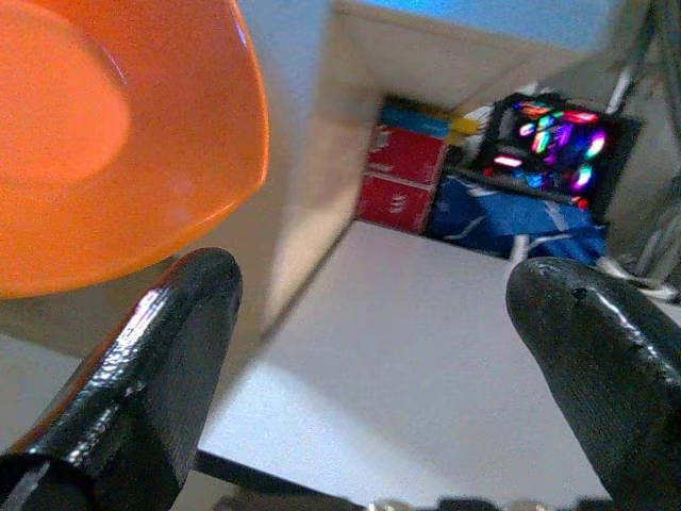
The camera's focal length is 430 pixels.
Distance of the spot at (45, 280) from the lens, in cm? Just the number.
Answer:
16.3
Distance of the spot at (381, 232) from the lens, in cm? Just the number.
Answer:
81.3
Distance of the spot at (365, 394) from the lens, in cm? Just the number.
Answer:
31.5
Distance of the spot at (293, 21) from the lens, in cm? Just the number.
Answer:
32.2
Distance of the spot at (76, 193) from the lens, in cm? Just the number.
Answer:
20.9
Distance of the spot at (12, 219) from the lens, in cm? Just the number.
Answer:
18.4
